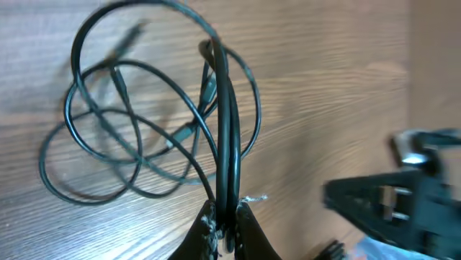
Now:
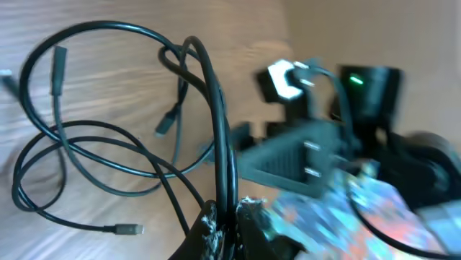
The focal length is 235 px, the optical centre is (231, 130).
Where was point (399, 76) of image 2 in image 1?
moved
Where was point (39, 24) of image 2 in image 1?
[177, 28]
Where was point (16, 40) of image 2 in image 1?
[156, 42]
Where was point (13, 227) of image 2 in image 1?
[119, 224]
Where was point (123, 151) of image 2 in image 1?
hidden
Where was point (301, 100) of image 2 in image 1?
moved
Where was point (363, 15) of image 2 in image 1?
out of view
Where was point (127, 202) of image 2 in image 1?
hidden
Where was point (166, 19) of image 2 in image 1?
[288, 30]
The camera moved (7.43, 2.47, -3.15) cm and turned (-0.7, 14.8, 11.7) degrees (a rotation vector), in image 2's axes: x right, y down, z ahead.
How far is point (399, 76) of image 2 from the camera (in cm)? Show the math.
In image 1: it moved, so can't triangulate
Estimated depth ≈ 25.1 cm
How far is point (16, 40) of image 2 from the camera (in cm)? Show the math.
In image 1: (156, 42)
Lens distortion: small
Corrected for the turn = (156, 42) rotated by (0.7, -14.8, -11.7) degrees = (61, 52)
Disparity in x = 61 - 16 = 45 px
Pixels from centre = 61 - 231 = -170 px
Depth = (focal length * move right - pixels from centre * move ahead) / disparity = (235 * 7.43 - (-170) * (-3.15)) / 45 = (1746.05 - 535.5) / 45 = 1210.55 / 45 = 26.9 cm
